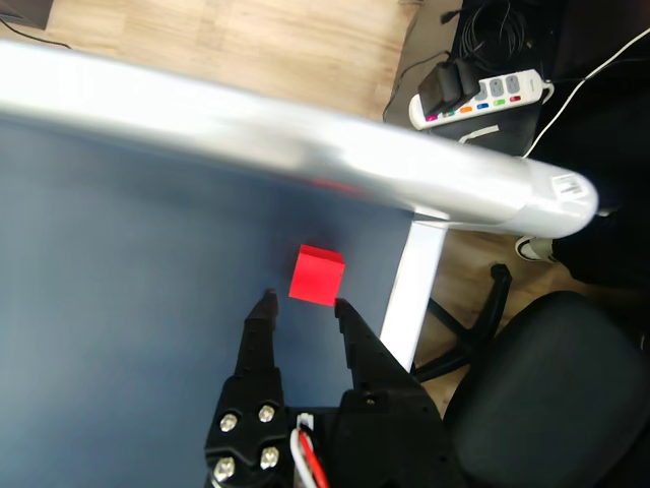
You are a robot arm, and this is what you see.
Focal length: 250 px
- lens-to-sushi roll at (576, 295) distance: no sushi roll visible
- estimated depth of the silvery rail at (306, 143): 6 cm
